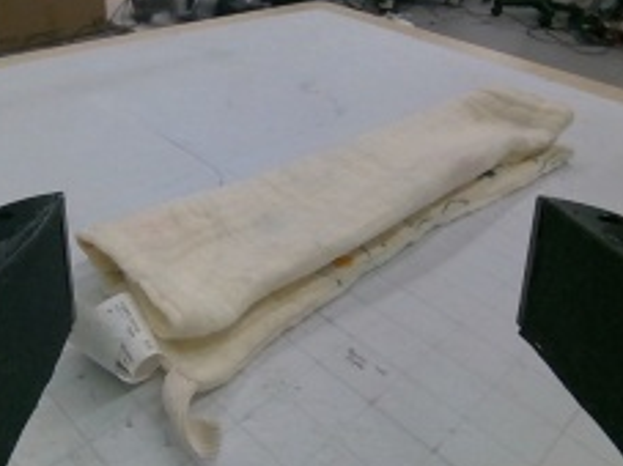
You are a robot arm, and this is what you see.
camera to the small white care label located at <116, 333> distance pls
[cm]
Depth: 19.0cm.

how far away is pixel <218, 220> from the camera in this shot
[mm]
The camera is 255mm from pixel <218, 220>.

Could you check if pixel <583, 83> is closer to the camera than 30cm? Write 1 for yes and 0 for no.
0

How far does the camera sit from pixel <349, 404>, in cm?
Maybe 20.6cm.

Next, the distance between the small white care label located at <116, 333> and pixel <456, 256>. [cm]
About 16.3cm, straight-line.

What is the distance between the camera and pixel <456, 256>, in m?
Roughly 0.286m from the viewpoint.

